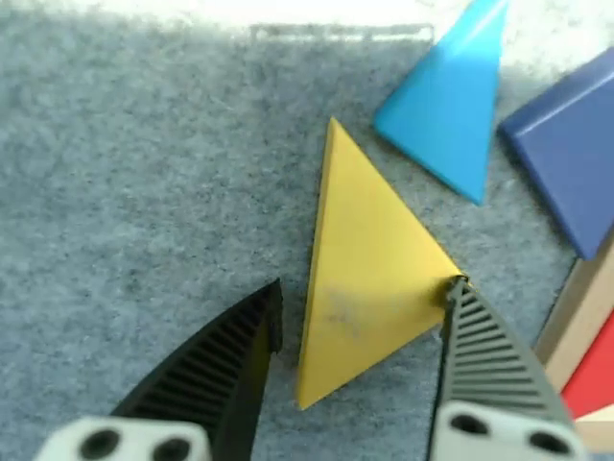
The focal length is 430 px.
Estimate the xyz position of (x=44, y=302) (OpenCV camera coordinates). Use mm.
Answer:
(-86, 22, 142)

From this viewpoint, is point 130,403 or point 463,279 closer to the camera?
point 130,403

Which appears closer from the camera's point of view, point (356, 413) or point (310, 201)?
point (310, 201)

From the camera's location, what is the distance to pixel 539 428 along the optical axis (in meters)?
0.071

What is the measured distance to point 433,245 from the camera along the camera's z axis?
0.117 meters

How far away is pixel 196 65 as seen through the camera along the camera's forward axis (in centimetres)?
9.8

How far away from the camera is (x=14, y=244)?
0.129 metres

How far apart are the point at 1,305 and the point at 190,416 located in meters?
0.101

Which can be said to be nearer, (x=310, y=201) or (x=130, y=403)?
(x=130, y=403)

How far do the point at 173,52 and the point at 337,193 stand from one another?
49mm

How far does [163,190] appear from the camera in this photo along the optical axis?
0.383 feet

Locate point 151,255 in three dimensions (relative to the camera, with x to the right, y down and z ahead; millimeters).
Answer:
(-47, 7, 129)

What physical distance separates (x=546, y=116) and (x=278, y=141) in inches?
2.43

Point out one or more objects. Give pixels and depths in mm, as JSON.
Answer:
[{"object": "violet-blue triangle", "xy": [566, 155], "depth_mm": 102}, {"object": "yellow triangle", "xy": [369, 279], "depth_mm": 121}, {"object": "light blue triangle", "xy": [446, 107], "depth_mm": 96}]

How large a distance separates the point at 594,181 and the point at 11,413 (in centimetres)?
22.6

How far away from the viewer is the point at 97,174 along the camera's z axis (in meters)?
0.115

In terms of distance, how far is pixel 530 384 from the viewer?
0.269 ft

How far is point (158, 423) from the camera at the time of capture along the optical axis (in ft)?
0.244
